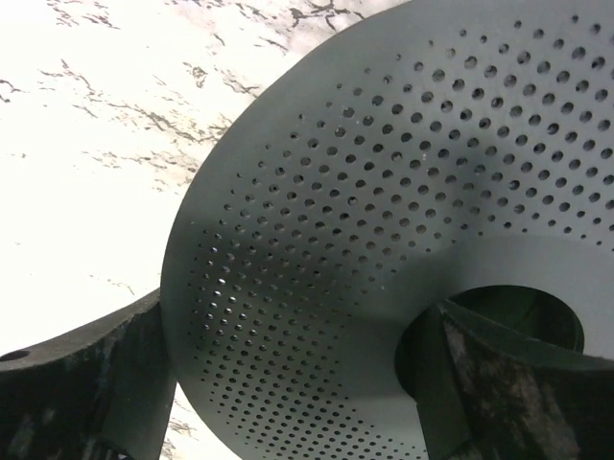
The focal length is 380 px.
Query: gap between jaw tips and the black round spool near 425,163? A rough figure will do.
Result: around 0.08 metres
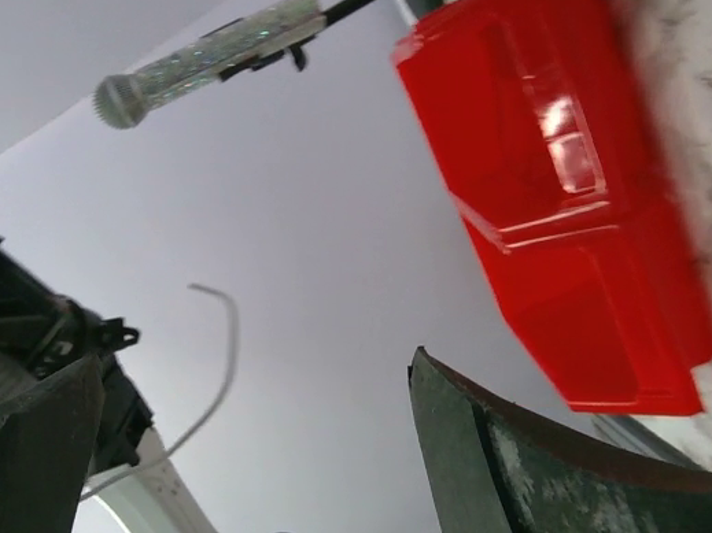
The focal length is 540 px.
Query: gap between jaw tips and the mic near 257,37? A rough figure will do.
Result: around 0.44 metres
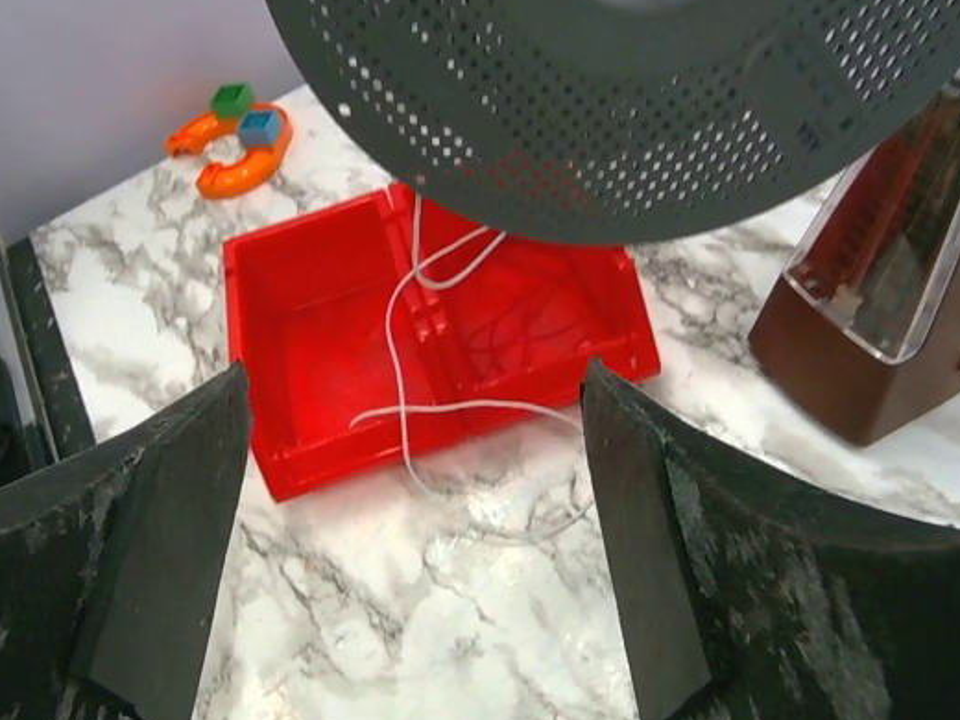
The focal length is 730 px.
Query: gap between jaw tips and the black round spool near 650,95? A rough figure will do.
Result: around 0.11 metres
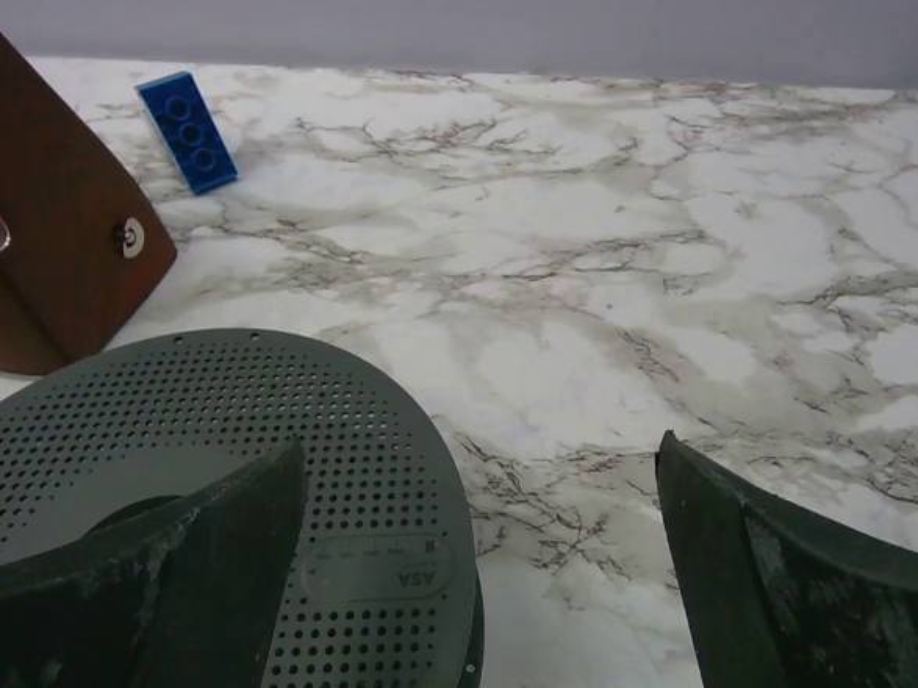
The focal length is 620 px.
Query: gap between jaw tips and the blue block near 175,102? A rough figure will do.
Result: around 0.35 metres
